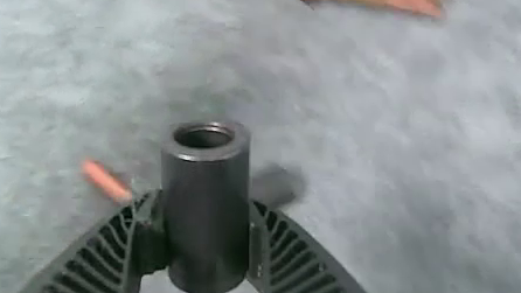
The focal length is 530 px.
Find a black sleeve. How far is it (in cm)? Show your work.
Pixel: (203, 204)
Endpoints: (161, 208), (249, 208)
Apparent span = 249 - 161 = 88 px
Real span ~ 1.8 cm
Depth = focal length * real span / apparent span = 530 * 1.8 / 88 = 10.8 cm
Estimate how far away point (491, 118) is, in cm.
24.4
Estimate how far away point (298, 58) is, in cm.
27.6
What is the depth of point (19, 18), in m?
0.323
